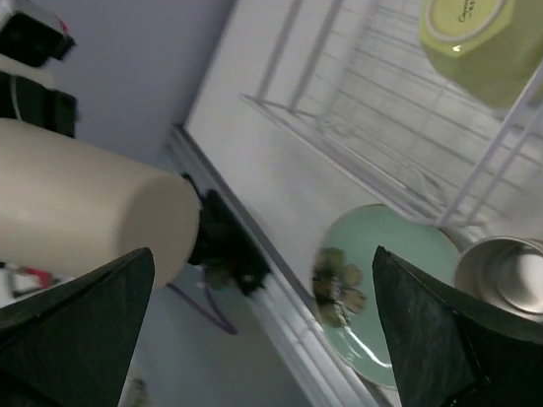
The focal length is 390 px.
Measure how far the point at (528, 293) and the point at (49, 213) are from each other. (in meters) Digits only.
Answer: 0.37
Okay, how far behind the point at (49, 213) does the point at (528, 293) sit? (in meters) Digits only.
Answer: 0.16
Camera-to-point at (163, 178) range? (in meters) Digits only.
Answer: 0.19
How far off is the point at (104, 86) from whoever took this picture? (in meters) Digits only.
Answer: 0.68
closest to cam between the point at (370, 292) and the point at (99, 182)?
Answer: point at (99, 182)
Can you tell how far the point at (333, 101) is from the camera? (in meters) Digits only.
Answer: 0.50
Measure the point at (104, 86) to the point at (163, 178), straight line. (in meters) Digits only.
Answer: 0.57
